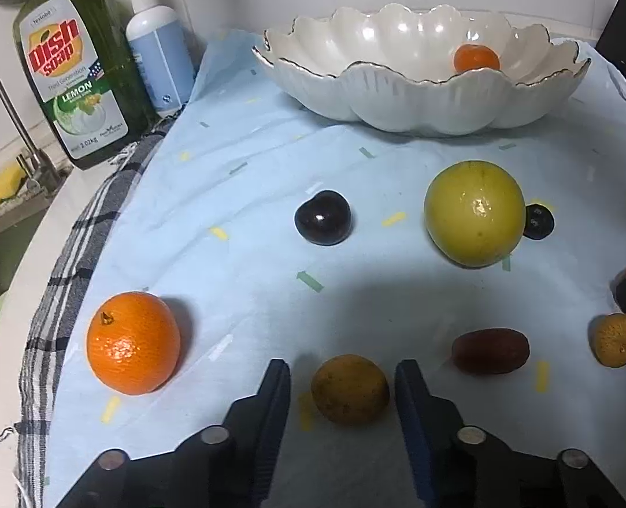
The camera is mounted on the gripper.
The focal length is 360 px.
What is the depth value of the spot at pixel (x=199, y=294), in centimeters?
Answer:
About 17.4 cm.
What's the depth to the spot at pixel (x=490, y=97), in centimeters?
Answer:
About 17.1 cm.
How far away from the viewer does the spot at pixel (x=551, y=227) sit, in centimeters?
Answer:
About 15.7 cm.
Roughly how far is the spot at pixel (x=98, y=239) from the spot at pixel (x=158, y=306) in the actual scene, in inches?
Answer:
About 5.0 in.
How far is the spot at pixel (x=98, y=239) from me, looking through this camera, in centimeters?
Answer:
About 22.7 cm.
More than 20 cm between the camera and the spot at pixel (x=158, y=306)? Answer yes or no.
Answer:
No.
